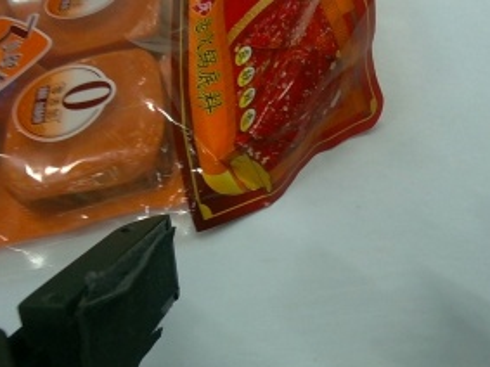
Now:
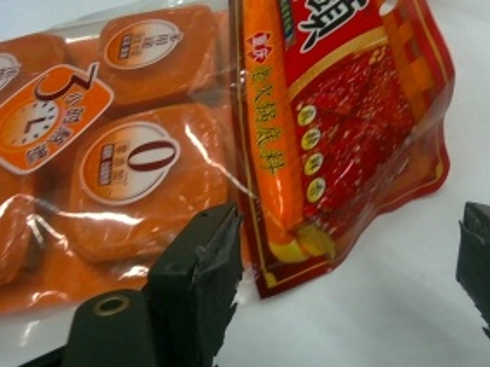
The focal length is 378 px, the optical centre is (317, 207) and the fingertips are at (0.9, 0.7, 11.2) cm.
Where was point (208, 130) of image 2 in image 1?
[146, 72]
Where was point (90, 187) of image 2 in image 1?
[24, 126]
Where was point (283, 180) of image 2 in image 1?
[219, 117]
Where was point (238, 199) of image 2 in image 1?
[172, 135]
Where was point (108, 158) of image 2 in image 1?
[42, 99]
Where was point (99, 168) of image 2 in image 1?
[33, 108]
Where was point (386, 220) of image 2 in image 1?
[326, 157]
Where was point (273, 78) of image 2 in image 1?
[215, 27]
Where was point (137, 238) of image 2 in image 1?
[71, 176]
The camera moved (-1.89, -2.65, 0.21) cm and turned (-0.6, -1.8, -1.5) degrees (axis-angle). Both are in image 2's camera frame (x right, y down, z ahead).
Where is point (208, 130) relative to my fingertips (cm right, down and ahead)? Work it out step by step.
Match in image 1: (146, 72)
Lens distortion: small
Corrected for the turn = (146, 72) rotated by (0.6, 1.8, 1.5) degrees = (163, 65)
Shift in y = 65 - 130 = -65 px
Pixels from centre = 65 - 207 = -142 px
Depth = (focal length * move down - pixels from centre * move ahead) / shift = (378 * (-2.65) - (-142) * 0.21) / (-65) = (-1001.7 - (-29.82)) / (-65) = -971.88 / (-65) = 15.0 cm
Right of the camera = (x - centre x) * depth / focal length = (208 - 317) * 15.0 / 378 = -4.3 cm
Down from the camera = (y - centre y) * depth / focal length = (130 - 207) * 15.0 / 378 = -3.1 cm
From the fingertips = (right, down, depth) - fingertips = (-4.3, -3.1, 15.0) - (0.9, 0.7, 11.2) = (-5.2, -3.8, 3.8) cm
Is that point where the fingertips would close? no
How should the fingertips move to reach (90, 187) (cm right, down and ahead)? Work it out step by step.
Match in image 1: (24, 126)
Lens distortion: small
Corrected for the turn = (24, 126) rotated by (0.6, 1.8, 1.5) degrees = (44, 116)
Shift in y = 116 - 187 = -71 px
Pixels from centre = 116 - 207 = -91 px
Depth = (focal length * move down - pixels from centre * move ahead) / shift = (378 * (-2.65) - (-91) * 0.21) / (-71) = (-1001.7 - (-19.11)) / (-71) = -982.59 / (-71) = 13.8 cm
Right of the camera = (x - centre x) * depth / focal length = (90 - 317) * 13.8 / 378 = -8.3 cm
Down from the camera = (y - centre y) * depth / focal length = (187 - 207) * 13.8 / 378 = -0.7 cm
From the fingertips = (right, down, depth) - fingertips = (-8.3, -0.7, 13.8) - (0.9, 0.7, 11.2) = (-9.2, -1.4, 2.6) cm
Is that point where the fingertips would close? no
